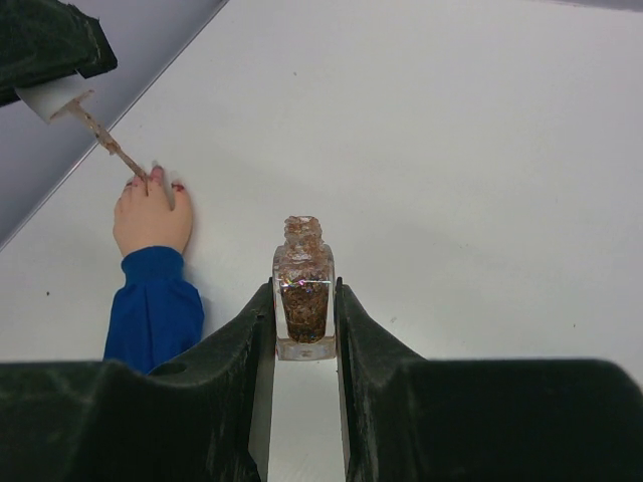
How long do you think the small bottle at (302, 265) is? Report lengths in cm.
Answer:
4.6
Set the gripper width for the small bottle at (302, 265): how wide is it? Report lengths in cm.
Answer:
1.8
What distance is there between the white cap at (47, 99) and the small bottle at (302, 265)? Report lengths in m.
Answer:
0.081
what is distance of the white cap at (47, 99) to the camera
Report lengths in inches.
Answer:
4.0
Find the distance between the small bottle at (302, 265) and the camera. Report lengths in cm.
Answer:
12.0
